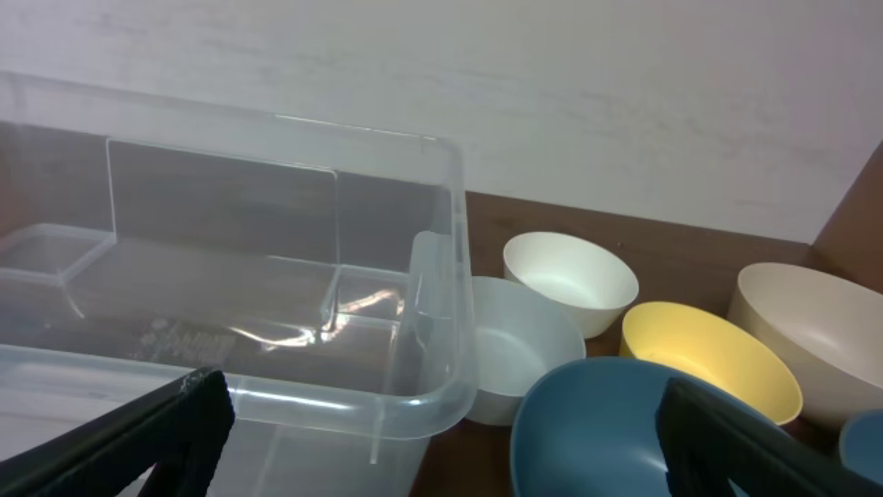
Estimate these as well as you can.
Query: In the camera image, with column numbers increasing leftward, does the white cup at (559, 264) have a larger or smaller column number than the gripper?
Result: smaller
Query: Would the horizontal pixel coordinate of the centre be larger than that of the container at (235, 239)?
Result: yes
